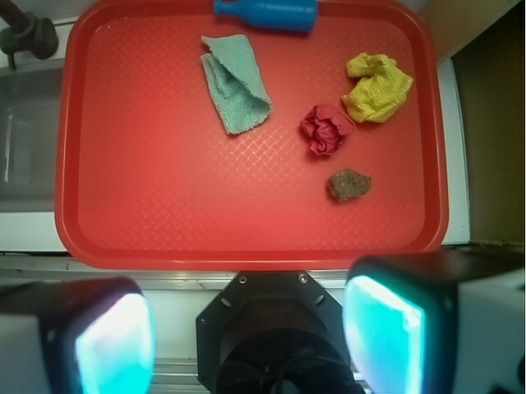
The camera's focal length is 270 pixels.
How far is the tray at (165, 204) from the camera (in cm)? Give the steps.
True span ≈ 41.2 cm
Edges: (59, 135), (441, 135)
Span in the image = 441 - 59 = 382 px
Depth = focal length · true span / span in the image = 270 · 41.2 / 382 = 29.1 cm
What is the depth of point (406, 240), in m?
0.291
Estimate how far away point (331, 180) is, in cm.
27.4
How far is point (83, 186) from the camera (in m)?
0.284
